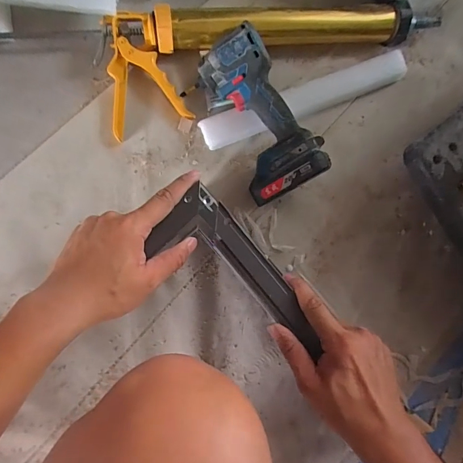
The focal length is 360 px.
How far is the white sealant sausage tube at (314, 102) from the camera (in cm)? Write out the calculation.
Endpoints: (203, 136), (405, 62)
True size ≈ 33.7 cm
Size in pixels = √((405 - 203)² + (136 - 62)²) = 215 px
Distance = focal length · true size / size in pixels = 360 · 33.7 / 215 = 56.4 cm
